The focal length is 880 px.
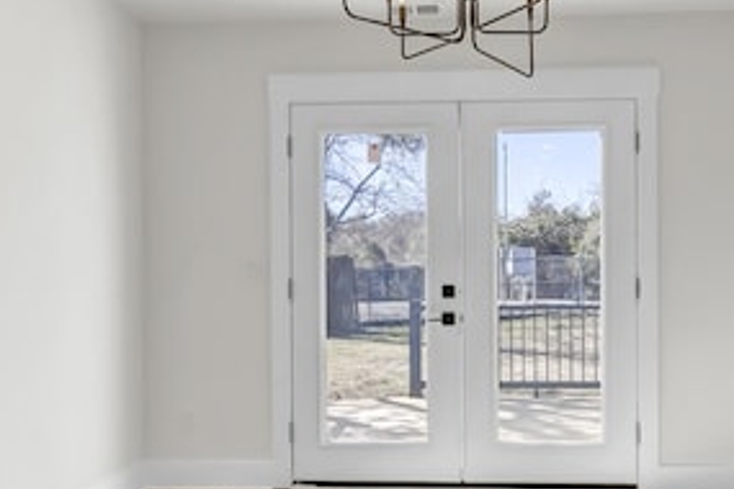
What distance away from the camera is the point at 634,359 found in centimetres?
454

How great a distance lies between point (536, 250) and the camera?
4.68 meters

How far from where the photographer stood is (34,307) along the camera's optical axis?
3.62 meters

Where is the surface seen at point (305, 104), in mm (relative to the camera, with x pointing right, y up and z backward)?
(-322, 738, -4847)

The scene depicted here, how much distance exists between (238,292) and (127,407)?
2.73 ft

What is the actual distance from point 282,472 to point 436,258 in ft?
4.69

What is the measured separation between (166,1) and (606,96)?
7.50 feet

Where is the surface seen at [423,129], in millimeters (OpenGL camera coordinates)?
(312, 602, -4790)

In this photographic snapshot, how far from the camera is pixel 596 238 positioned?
4640 mm

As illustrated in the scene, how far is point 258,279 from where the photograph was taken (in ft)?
15.7

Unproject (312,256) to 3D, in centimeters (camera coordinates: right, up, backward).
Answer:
(-28, -7, -477)

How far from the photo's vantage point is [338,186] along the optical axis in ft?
15.8

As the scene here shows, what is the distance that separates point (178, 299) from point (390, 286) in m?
1.15

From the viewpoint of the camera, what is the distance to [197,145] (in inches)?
193

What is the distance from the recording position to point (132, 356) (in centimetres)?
466

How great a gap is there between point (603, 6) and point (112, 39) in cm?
246

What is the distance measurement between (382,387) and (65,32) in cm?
229

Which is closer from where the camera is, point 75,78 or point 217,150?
point 75,78

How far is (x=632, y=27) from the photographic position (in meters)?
4.68
